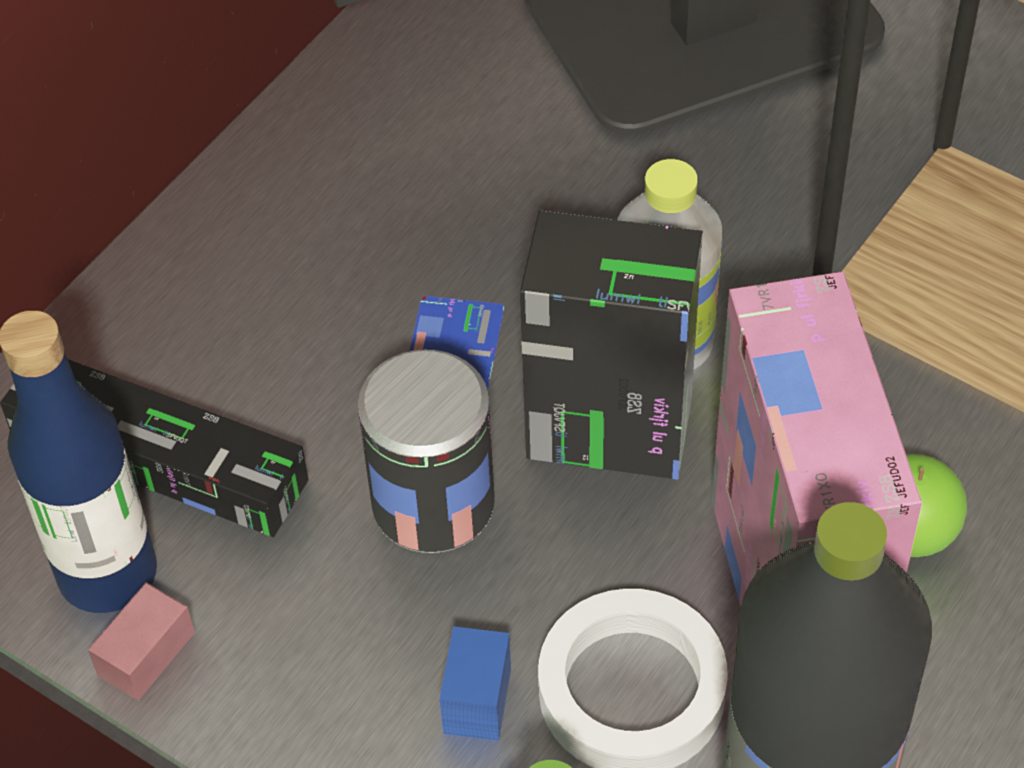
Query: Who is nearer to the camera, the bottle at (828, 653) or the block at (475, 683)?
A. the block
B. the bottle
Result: B. the bottle
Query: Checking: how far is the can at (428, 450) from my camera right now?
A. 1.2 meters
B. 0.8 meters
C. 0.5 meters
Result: A. 1.2 meters
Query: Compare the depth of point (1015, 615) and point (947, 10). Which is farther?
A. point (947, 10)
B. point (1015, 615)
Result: A. point (947, 10)
